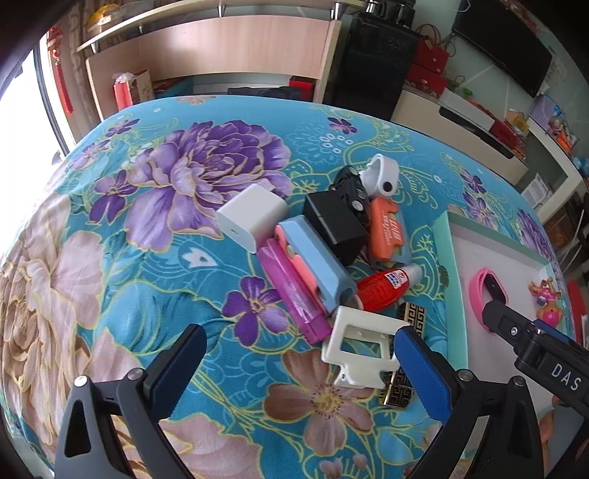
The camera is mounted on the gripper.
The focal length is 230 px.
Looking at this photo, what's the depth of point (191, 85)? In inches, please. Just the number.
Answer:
44.1
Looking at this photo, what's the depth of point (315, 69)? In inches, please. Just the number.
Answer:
37.2
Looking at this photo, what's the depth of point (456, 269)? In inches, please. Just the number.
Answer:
6.2
